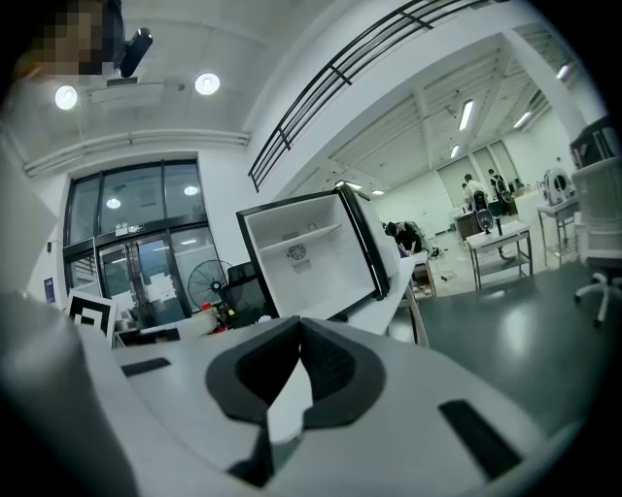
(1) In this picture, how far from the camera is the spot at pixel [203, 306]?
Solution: 36.0 cm.
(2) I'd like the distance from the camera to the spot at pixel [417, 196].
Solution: Roughly 420.5 cm.
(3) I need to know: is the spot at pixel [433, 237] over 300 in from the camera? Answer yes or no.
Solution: No.
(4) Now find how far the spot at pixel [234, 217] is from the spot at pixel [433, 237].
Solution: Estimated: 604.8 cm.
